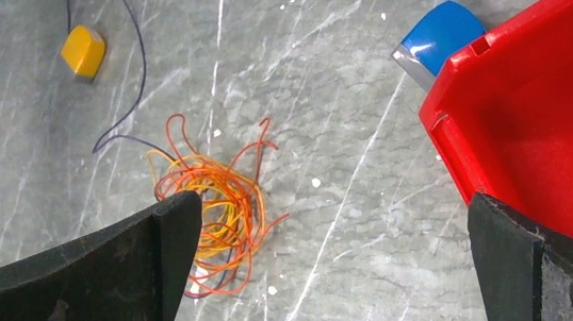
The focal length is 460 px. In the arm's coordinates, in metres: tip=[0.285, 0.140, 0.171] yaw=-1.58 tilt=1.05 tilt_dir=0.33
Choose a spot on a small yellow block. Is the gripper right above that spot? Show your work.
Small yellow block: pixel (84, 45)
Going straight down, the gripper lands at: (472, 194)
Offset right in the image ≈ -0.393 m
Offset up in the image ≈ 0.149 m
Image right, in the arm's axes = (cos(yaw), sin(yaw)) = (cos(-1.58), sin(-1.58)) = (-0.009, -1.000)
Image up, in the arm's axes = (-sin(yaw), cos(yaw)) = (1.000, -0.009)
Move = offset right × image right + offset up × image up = -0.393 × (-0.009, -1.000) + 0.149 × (1.000, -0.009) = (0.153, 0.392) m
Target = tip + move = (0.285, 0.140) + (0.153, 0.392) = (0.438, 0.532) m
Distance to move = √(0.153² + 0.392²) = 0.421 m
Lined up (within 0.02 m)? 0.421 ≥ 0.02, so no
